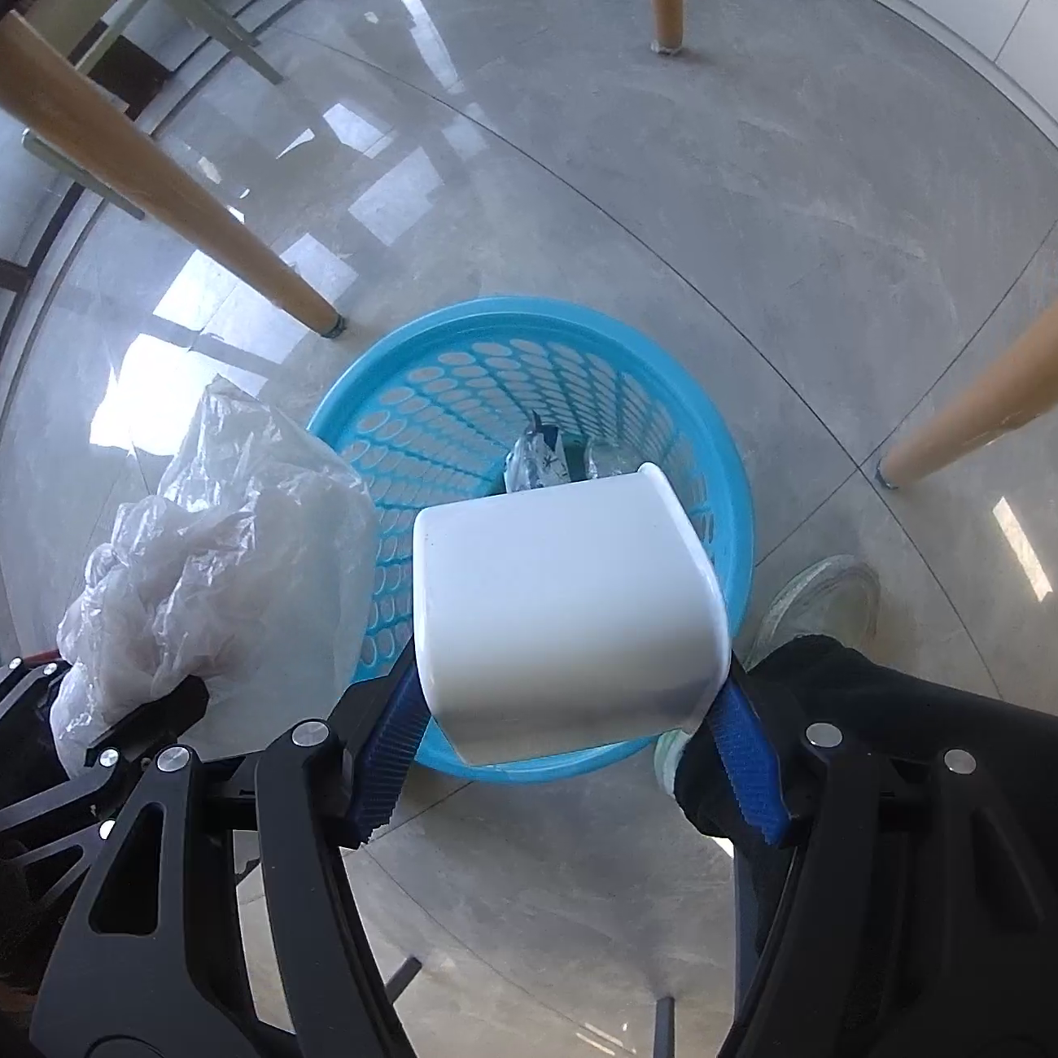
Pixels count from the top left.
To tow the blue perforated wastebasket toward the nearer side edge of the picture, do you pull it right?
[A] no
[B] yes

B

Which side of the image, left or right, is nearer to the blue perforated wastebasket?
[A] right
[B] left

A

